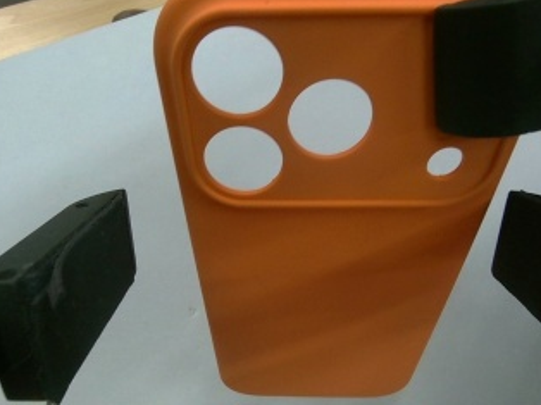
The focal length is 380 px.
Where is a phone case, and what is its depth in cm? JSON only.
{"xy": [323, 276], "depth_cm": 8.8}
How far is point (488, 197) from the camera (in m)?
0.07
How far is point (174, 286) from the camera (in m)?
0.21
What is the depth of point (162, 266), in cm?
21.8
